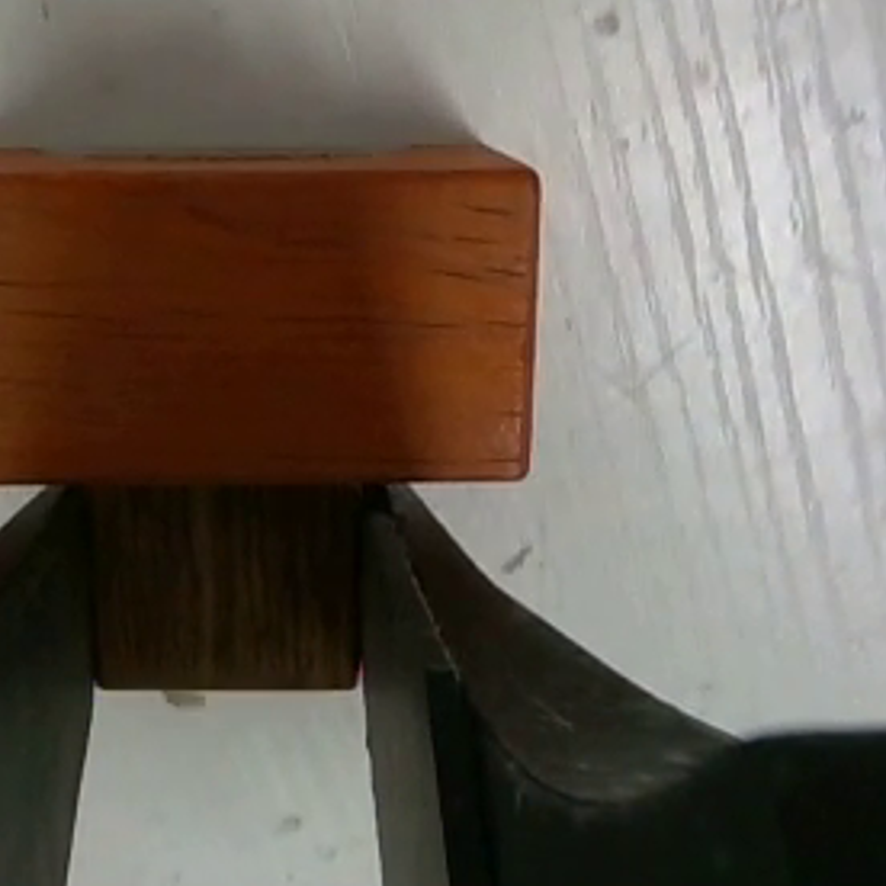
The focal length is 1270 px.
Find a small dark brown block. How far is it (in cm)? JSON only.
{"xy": [223, 589], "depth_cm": 13.5}
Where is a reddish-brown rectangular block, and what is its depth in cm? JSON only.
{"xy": [110, 319], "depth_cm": 11.5}
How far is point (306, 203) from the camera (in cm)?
11.3
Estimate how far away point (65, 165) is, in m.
0.120
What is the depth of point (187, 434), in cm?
11.8
